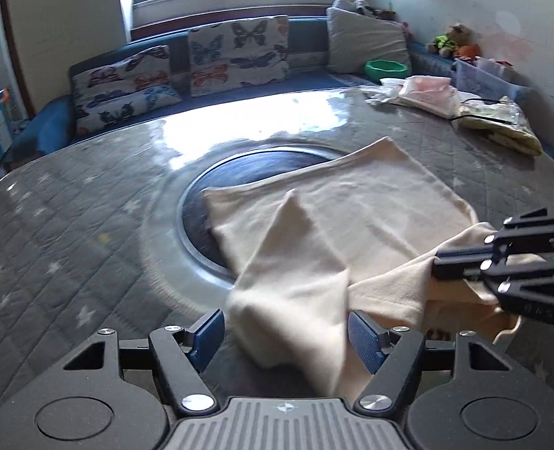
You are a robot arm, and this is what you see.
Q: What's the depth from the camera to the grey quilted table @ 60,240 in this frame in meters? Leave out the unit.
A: 0.327
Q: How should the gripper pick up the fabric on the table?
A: Pinch a raised fold and lift gently.
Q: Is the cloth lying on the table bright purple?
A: No, the cloth lying on the table is beige.
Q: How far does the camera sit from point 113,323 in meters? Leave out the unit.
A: 0.242
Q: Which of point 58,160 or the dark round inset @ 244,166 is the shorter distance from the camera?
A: dark round inset @ 244,166
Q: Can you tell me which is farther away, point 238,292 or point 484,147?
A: point 484,147
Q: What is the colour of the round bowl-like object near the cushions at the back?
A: The round bowl-like object is green.
